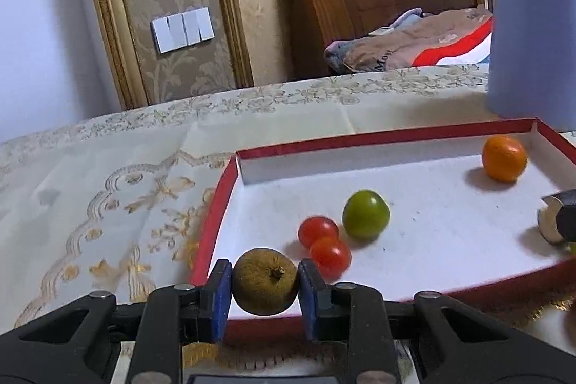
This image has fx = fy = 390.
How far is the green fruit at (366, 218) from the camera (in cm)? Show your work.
Real size ~ 3.4 cm
Edge pixels: (346, 201), (382, 231)
Apparent size = sqrt((382 - 346)**2 + (231 - 201)**2) = 47 px
Depth = focal length * real size / apparent size = 390 * 3.4 / 47 = 28.2 cm
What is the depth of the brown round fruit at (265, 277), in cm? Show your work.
Real size ~ 2.6 cm
Edge pixels: (265, 247), (265, 316)
Apparent size = 316 - 247 = 69 px
Depth = focal length * real size / apparent size = 390 * 2.6 / 69 = 14.7 cm
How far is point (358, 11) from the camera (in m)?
1.313
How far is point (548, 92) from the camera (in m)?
0.360
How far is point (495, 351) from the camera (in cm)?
6.1
